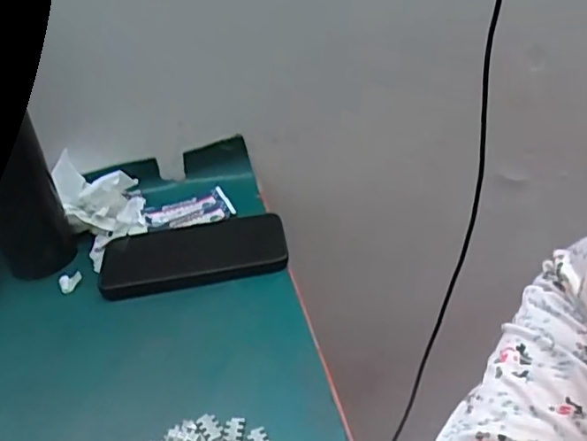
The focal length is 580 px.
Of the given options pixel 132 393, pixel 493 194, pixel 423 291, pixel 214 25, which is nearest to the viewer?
pixel 132 393

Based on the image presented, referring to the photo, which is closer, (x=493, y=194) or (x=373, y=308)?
(x=493, y=194)

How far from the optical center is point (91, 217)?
561 mm

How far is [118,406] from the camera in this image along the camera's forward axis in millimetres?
404

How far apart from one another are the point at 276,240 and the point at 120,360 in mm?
178

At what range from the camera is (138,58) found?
2.015ft

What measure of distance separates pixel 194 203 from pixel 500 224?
403 millimetres

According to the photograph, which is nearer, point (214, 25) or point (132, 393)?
point (132, 393)

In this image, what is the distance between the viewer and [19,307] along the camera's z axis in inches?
19.83

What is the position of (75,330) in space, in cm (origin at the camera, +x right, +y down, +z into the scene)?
(-17.8, 9.0, 47.2)

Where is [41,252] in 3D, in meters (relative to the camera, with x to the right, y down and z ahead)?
(-0.235, 0.030, 0.539)

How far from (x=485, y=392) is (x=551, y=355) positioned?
3.4cm

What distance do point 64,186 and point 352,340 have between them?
49.1 centimetres

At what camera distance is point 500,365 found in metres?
0.277

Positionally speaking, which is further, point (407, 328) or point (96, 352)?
point (407, 328)

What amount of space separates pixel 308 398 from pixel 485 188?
428 mm

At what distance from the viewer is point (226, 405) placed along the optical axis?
39.0 cm

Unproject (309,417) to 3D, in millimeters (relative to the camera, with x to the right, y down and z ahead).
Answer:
(11, 127, 374)

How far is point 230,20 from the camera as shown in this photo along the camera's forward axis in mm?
520

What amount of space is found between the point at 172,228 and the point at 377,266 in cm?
35.5

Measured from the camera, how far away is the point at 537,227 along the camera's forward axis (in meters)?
0.773

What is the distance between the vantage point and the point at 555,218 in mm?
764

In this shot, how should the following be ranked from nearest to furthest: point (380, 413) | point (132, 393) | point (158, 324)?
point (132, 393)
point (158, 324)
point (380, 413)
